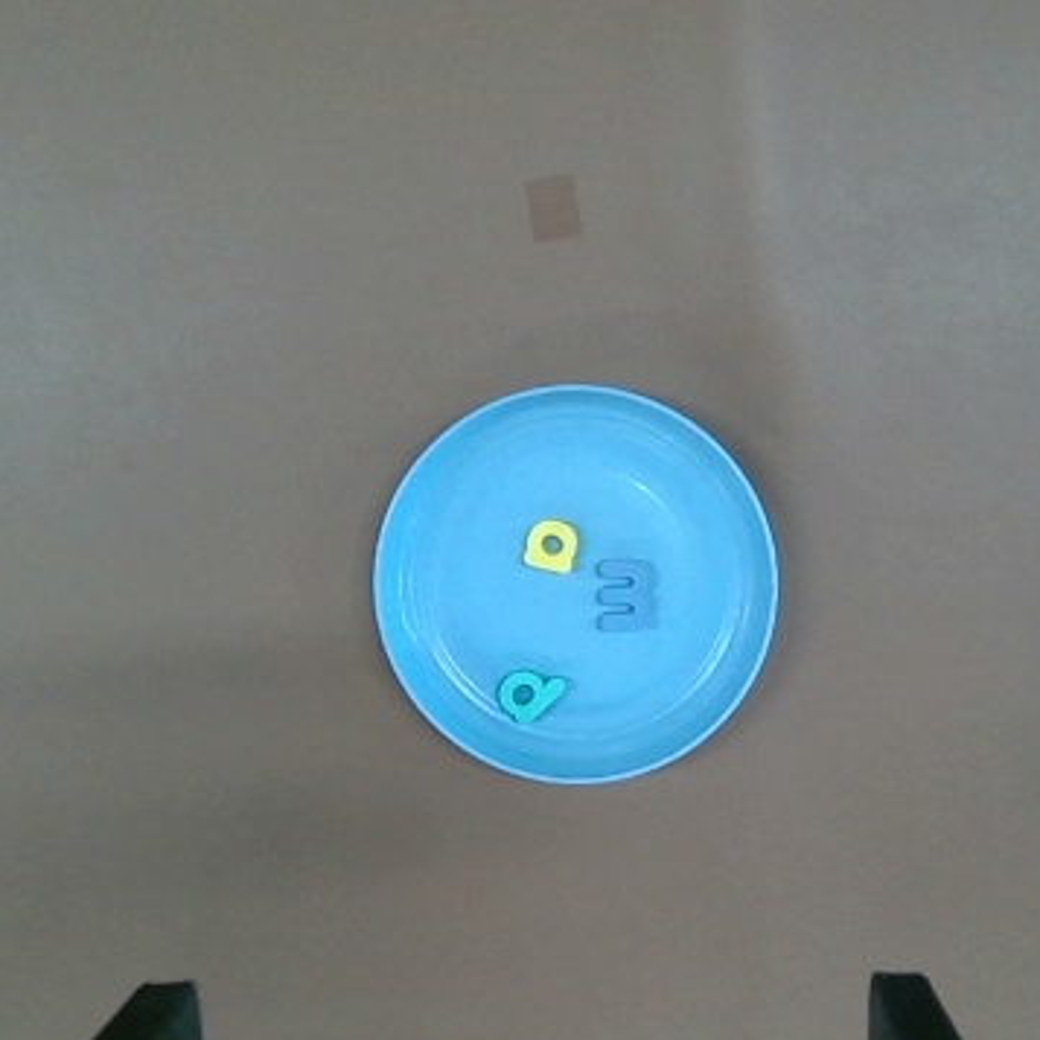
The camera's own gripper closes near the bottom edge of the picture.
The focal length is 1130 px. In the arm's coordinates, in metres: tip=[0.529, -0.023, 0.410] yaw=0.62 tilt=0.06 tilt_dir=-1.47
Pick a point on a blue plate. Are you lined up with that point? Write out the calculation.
Blue plate: pixel (700, 485)
Where the gripper would land: (618, 577)
Error right in the picture ≈ 0.042 m
Error up in the picture ≈ 0.046 m
Picture right, in the arm's axes = (cos(yaw), sin(yaw)) = (cos(0.62), sin(0.62)) = (0.814, 0.581)
Picture up, in the arm's axes = (-sin(yaw), cos(yaw)) = (-0.581, 0.814)
Move = error right × picture right + error up × picture up = 0.042 × (0.814, 0.581) + 0.046 × (-0.581, 0.814) = (0.007, 0.062) m
New position = tip + move = (0.529, -0.023) + (0.007, 0.062) = (0.536, 0.039) m
Distance to move = √(0.007² + 0.062²) = 0.062 m
Lined up (within 0.02 m)? 0.062 ≥ 0.02, so no
